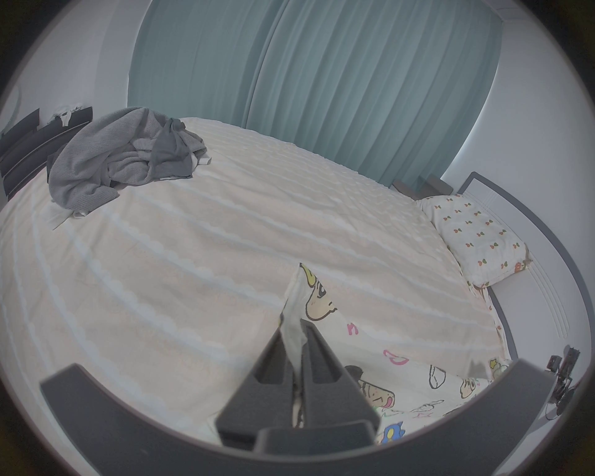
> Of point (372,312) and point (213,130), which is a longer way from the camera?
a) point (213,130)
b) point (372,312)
a
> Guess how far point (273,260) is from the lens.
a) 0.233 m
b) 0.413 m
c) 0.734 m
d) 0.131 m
a
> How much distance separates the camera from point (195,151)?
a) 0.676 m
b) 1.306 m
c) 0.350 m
c
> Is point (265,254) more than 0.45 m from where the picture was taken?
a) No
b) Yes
a
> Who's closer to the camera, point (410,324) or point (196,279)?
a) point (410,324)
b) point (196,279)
b
